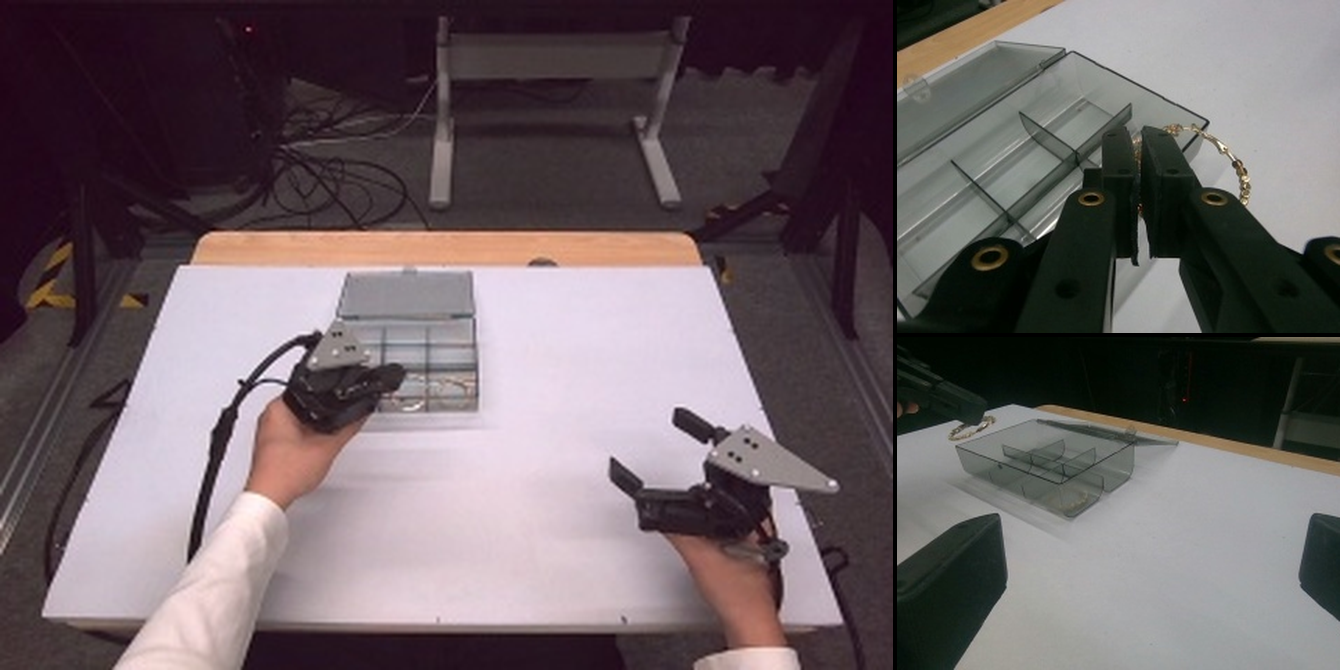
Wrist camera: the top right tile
> Depth reading at the point at (1068, 156)?
Close to 21.5 cm.
> what is distance of the point at (1178, 194) to the camera
Roughly 8.3 cm.
> What's the z-distance of the point at (1201, 89) from the camera?
The depth is 27.8 cm.
> How far away does the point at (958, 157) sit from the point where this was shot?
It's 21.0 cm away.
> How far from the camera would you say the point at (1299, 237) is?
19.2 cm or so.
> Does the point at (1114, 210) appear closer to the camera than the point at (1299, 157) in this picture? True or false?
True.
